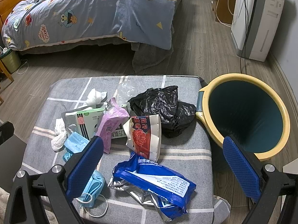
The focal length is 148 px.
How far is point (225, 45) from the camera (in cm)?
101.3
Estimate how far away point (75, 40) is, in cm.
77.5
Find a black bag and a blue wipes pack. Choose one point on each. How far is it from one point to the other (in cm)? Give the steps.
Black bag: at (165, 106), depth ≈ 32.6 cm
Blue wipes pack: at (153, 182), depth ≈ 21.1 cm
Difference across the image ≈ 12.1 cm
Depth difference = 32.6 - 21.1 = 11.5 cm
Total distance = √(difference across the image² + depth difference²) = √(12.1² + 11.5²) = 16.7 cm
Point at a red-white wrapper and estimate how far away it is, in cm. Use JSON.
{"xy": [144, 135], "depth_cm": 28.1}
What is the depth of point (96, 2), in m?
0.596
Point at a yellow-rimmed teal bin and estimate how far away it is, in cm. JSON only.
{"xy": [245, 112], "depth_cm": 46.9}
